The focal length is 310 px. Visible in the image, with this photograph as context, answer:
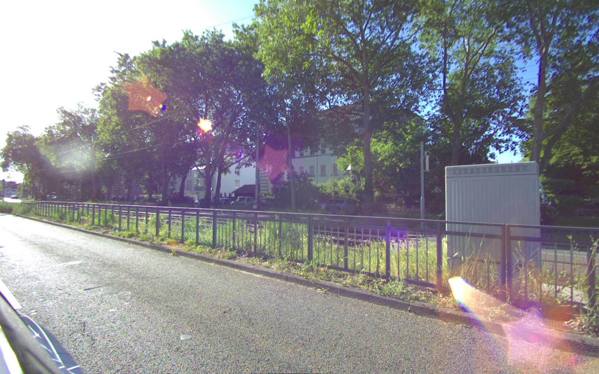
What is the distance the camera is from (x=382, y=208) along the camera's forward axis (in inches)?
878

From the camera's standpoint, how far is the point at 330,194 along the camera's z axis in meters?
49.0

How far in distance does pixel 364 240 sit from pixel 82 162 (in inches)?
2964

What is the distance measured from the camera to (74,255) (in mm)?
7468

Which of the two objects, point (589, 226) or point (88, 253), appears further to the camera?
point (88, 253)

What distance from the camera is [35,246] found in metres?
8.90

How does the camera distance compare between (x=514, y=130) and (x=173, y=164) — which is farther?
(x=173, y=164)

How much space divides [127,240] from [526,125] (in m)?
24.1

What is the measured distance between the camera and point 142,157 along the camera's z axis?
51.7 metres

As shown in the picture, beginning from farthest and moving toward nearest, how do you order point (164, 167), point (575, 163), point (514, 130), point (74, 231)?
point (164, 167)
point (575, 163)
point (514, 130)
point (74, 231)

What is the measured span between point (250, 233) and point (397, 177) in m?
33.6

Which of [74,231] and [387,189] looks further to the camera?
[387,189]

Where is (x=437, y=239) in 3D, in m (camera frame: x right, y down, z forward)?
(4.64, 1.69, 10.14)

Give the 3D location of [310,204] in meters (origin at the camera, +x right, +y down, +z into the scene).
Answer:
(1.51, 1.75, 29.70)

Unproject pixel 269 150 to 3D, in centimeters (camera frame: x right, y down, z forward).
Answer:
(-283, -393, 3521)

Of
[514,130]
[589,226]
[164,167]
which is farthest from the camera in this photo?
[164,167]

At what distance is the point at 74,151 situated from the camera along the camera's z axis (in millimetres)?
57536

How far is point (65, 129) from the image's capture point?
58.7 metres

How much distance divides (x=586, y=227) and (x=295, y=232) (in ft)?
17.2

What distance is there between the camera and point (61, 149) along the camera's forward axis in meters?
56.1

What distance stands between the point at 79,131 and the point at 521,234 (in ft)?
225

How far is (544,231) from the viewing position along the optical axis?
137 inches

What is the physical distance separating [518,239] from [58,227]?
56.1ft
